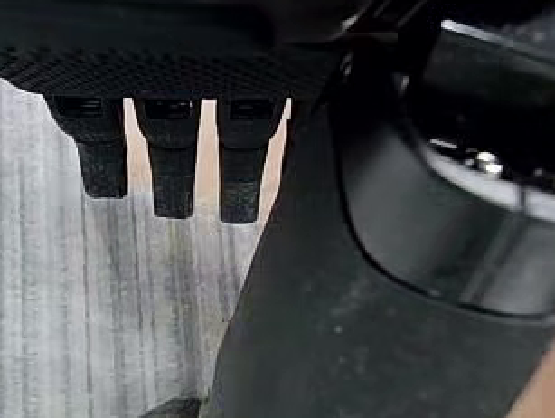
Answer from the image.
Operator: Say the depth of point (x=65, y=42).
Robot: 6.7cm
Operator: Depth check: which is nearer the camera, point (x=548, y=346) or point (x=31, y=80)?
Robot: point (x=548, y=346)
Operator: quick q: point (x=241, y=250) farther from cam than point (x=98, y=339)?
Robot: yes
Operator: What depth would a depth sensor at the camera report for point (x=134, y=22)?
Robot: 6.1cm
Operator: What depth would a depth sensor at the camera report for point (x=120, y=35)?
Robot: 6.4cm
